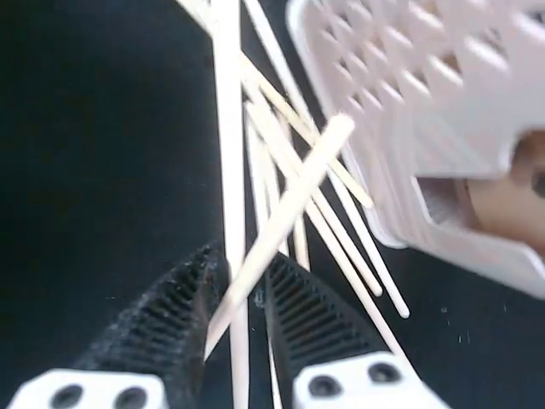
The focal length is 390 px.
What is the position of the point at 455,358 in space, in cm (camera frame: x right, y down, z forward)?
(11.1, 9.5, 23.0)

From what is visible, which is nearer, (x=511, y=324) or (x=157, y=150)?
(x=157, y=150)

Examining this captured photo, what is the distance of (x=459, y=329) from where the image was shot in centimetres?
22.9

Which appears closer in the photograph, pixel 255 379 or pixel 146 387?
pixel 146 387

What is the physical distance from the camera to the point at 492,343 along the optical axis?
0.234 metres

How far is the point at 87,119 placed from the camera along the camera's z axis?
0.590 ft

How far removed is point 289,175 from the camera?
0.199 metres

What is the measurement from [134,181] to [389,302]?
15.2cm

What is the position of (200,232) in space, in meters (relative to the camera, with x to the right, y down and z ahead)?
(-0.034, 0.017, 0.195)

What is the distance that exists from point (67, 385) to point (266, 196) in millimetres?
133

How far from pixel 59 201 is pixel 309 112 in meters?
0.129

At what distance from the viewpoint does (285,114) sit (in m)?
0.197

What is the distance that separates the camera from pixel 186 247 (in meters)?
0.194

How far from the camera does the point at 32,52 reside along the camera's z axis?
173 mm

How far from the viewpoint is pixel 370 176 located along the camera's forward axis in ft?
0.635

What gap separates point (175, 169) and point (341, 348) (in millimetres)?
129

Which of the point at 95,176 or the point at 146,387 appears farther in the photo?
the point at 95,176
